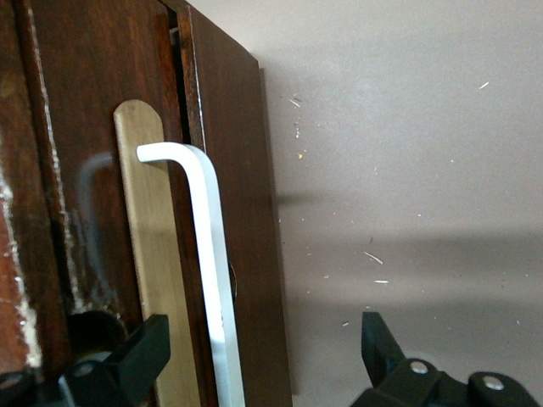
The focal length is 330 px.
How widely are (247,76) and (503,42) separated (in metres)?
0.181

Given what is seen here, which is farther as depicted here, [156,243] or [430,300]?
[430,300]

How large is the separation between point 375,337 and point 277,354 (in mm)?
162

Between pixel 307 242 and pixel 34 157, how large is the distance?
0.715 ft

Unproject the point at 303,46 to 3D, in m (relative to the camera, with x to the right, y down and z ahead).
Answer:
(0.024, -0.134, 0.271)

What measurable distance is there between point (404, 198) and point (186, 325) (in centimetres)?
18.7

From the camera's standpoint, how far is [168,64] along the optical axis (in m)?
0.176

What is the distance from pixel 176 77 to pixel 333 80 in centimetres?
13.7

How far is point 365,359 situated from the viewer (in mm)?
147

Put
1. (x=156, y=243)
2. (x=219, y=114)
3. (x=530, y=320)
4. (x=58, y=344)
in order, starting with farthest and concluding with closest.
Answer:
(x=530, y=320) → (x=219, y=114) → (x=156, y=243) → (x=58, y=344)

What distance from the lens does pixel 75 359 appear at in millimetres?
117

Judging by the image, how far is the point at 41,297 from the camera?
0.351ft

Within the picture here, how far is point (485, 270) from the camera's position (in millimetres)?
246

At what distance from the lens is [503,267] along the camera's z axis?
242 mm

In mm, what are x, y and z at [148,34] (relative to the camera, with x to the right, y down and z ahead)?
(-62, -85, 161)

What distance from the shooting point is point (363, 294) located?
0.279 metres

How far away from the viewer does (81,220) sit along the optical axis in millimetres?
119

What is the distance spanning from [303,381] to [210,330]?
7.97 inches

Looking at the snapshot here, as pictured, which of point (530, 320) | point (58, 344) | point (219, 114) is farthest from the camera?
point (530, 320)

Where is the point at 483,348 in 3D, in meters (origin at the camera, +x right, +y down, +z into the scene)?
(0.162, 0.110, 0.253)

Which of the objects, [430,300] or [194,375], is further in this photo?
[430,300]

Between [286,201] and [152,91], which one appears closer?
[152,91]

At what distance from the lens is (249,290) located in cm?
22.6
